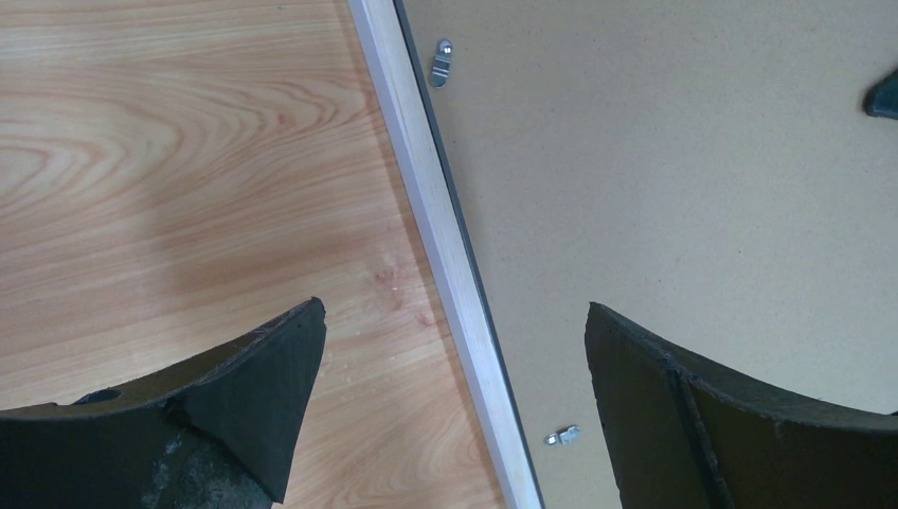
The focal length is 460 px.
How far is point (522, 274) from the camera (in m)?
0.278
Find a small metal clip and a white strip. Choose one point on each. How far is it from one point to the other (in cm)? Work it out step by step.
Small metal clip: pixel (444, 48), depth ≈ 23.9 cm
White strip: pixel (378, 27), depth ≈ 21.4 cm
Gap across the image ≈ 3.0 cm
Depth gap = 23.9 - 21.4 = 2.5 cm
Total distance = sqrt(gap across the image^2 + depth gap^2) = sqrt(3.0^2 + 2.5^2) = 3.9 cm
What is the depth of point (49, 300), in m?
0.190
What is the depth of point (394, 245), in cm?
25.1
